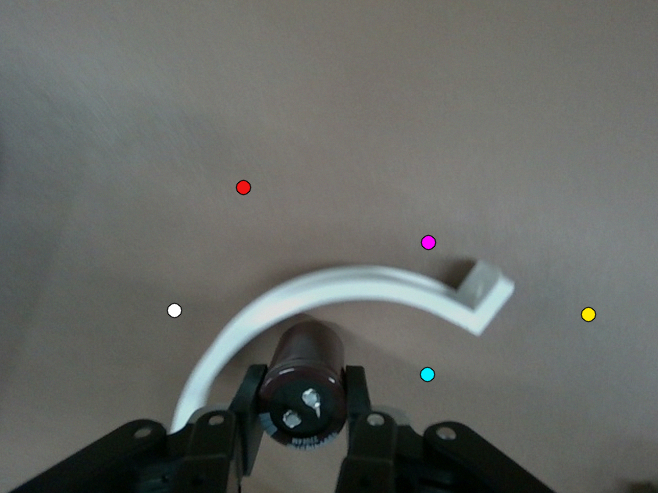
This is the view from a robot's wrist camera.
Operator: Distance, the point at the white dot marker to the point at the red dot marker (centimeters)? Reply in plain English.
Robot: About 6.2 centimetres, straight-line.
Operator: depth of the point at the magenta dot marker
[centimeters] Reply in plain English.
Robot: Its depth is about 18.1 centimetres.
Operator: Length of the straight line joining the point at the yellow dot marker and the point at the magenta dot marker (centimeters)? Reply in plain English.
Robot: I'd say 8.7 centimetres.
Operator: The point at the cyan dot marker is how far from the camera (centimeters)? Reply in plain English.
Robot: Looks like 18.9 centimetres.
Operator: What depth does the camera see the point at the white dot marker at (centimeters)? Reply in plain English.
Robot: It's roughly 17.8 centimetres from the lens.
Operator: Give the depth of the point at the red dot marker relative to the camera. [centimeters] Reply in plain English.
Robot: The depth is 17.2 centimetres.
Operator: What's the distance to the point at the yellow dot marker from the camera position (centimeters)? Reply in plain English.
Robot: 19.0 centimetres from the camera.
